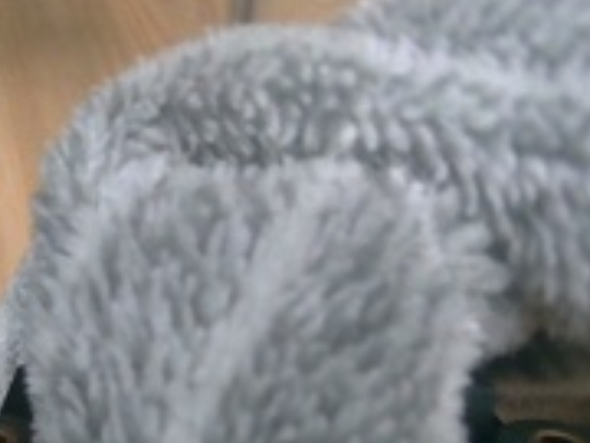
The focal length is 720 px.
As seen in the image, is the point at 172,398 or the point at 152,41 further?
the point at 152,41

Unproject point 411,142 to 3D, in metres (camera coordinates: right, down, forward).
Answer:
(0.011, -0.008, 0.077)

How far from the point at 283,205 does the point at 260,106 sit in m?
0.012

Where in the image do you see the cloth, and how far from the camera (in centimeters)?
[326,300], 6.6 centimeters

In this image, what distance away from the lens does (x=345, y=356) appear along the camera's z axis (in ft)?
0.209

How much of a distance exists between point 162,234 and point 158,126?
14 millimetres

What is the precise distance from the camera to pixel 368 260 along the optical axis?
69 mm

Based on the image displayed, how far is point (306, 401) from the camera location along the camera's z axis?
61mm

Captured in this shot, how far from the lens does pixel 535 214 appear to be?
7.9 centimetres

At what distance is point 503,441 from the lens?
0.081m

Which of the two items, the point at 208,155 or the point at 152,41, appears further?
the point at 152,41

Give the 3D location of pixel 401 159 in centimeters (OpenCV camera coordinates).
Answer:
(1.0, -0.6, 7.6)

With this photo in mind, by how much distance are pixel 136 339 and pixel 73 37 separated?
0.210 m

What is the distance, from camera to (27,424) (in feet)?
0.253

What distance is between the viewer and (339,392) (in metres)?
0.062

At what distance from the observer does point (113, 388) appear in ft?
0.206
